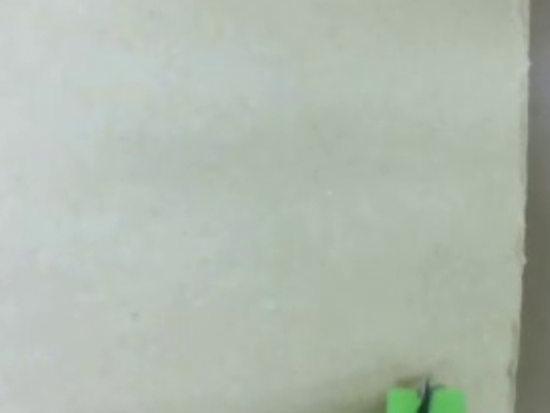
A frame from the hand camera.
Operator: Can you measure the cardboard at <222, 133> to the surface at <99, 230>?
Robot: approximately 0.030 m
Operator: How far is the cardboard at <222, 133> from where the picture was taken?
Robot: approximately 0.135 m
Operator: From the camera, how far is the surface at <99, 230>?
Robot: approximately 0.136 m
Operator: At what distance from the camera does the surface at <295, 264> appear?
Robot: approximately 0.140 m
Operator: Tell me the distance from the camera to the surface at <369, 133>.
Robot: approximately 0.136 m
